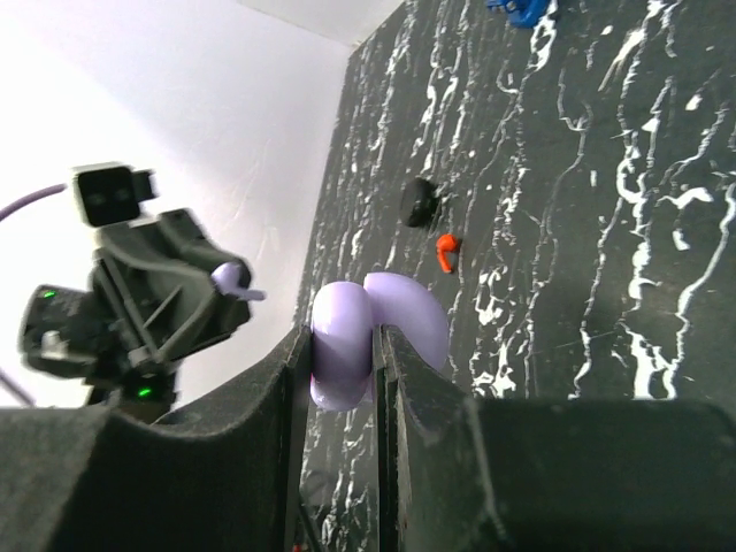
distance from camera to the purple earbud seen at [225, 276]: 24.6 cm
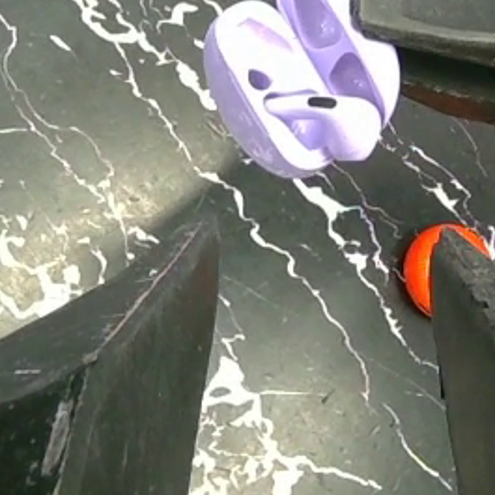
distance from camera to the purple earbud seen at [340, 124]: 18.3 cm
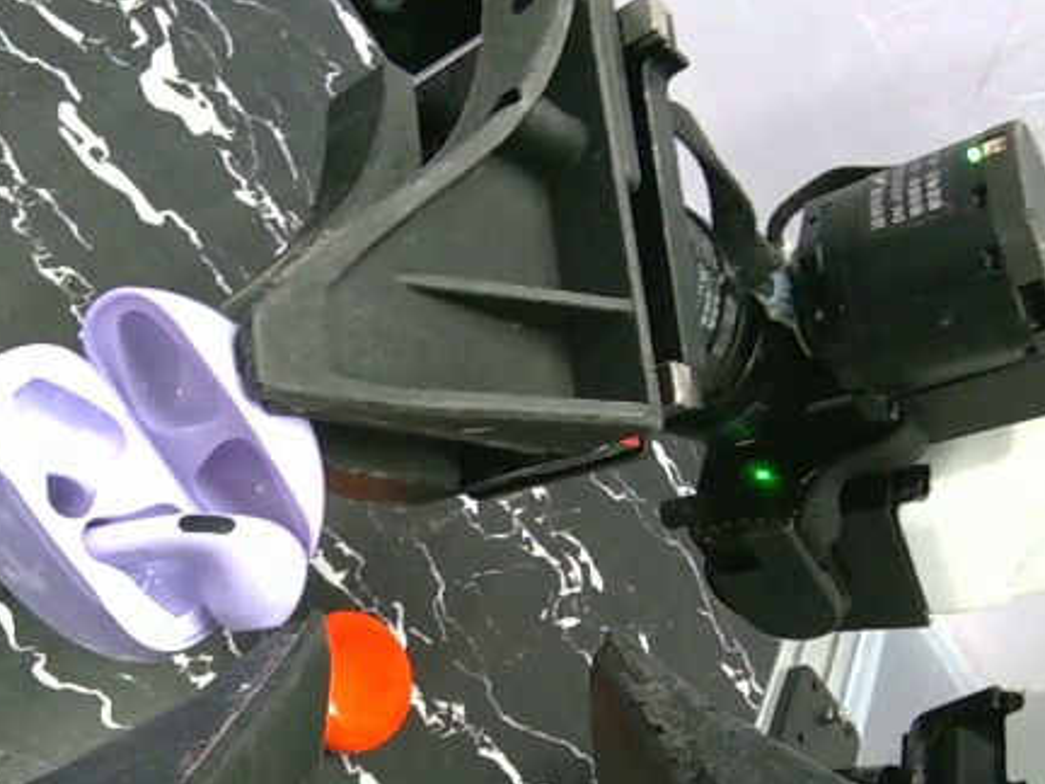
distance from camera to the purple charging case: 13.1 cm
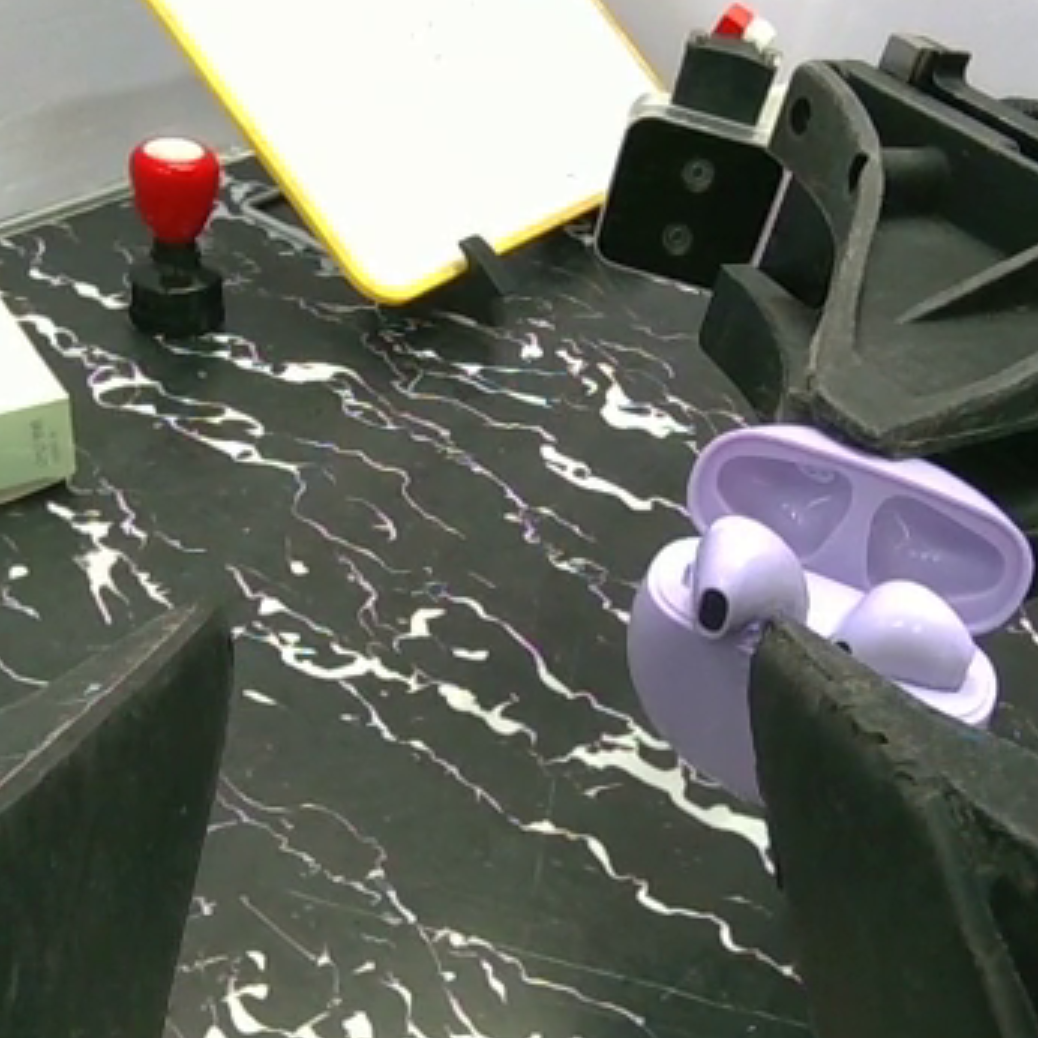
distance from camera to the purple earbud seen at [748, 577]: 15.2 cm
